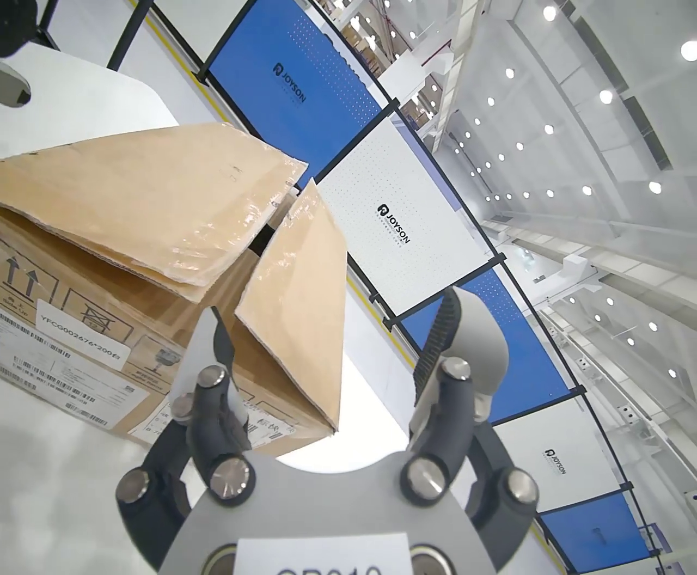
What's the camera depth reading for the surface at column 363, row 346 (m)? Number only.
1.98

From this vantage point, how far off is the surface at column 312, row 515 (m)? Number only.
0.05

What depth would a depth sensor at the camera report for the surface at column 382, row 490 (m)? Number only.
0.06

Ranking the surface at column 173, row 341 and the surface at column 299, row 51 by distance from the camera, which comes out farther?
surface at column 299, row 51

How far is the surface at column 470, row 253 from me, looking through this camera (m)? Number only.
2.37

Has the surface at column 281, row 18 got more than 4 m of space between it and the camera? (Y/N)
N

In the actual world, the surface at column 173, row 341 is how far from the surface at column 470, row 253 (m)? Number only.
2.60

